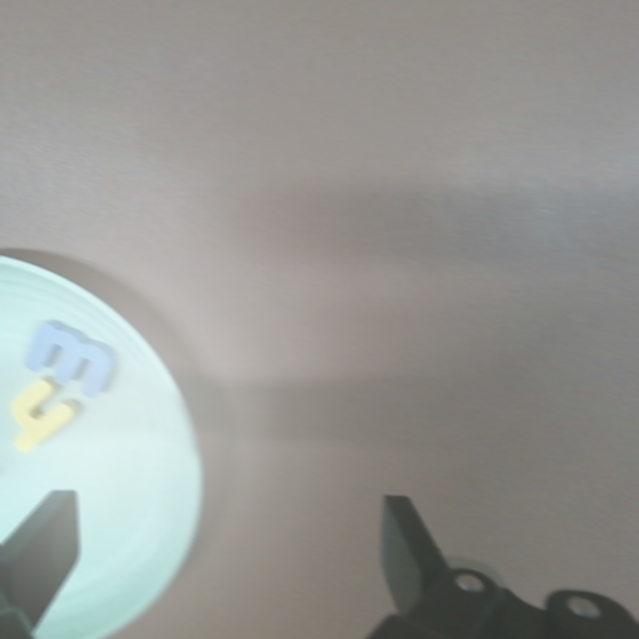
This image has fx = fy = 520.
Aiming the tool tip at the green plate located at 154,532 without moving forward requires forty-two millimetres to the left and forty-five millimetres down.
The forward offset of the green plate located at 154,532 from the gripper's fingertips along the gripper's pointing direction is eighty millimetres.
